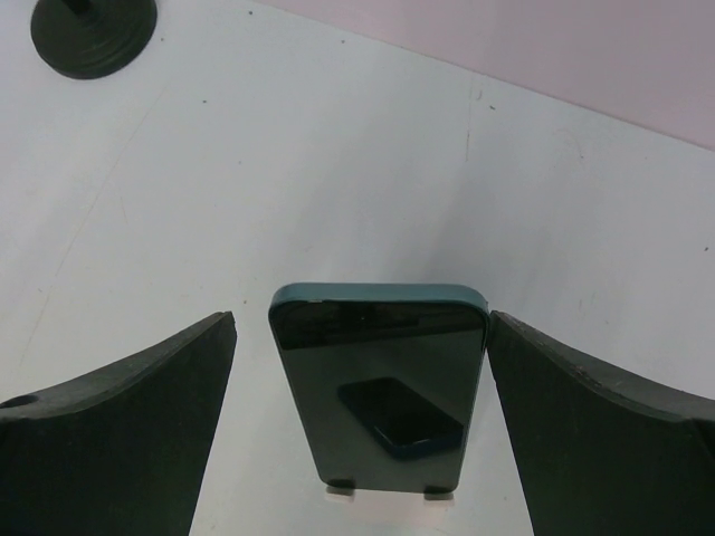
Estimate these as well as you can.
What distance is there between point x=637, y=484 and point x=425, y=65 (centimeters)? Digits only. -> 33
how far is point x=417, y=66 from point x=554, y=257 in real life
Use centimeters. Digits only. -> 18
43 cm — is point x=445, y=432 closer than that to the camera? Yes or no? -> Yes.
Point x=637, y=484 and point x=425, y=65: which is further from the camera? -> point x=425, y=65
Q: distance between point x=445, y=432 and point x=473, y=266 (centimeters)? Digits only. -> 15
